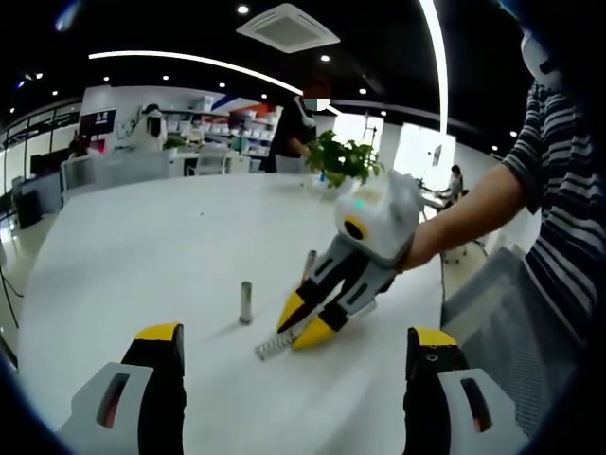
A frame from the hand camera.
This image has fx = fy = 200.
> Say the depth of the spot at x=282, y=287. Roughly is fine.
Roughly 1 foot.
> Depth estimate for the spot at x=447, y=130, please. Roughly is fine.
Roughly 11 feet.
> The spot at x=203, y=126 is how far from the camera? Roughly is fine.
Roughly 13 feet.
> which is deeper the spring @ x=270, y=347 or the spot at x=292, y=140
The spot at x=292, y=140.
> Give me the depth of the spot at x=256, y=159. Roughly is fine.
Roughly 14 feet.
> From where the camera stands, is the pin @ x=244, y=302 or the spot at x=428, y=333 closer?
The spot at x=428, y=333.
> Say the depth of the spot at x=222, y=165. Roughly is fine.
Roughly 9 feet.
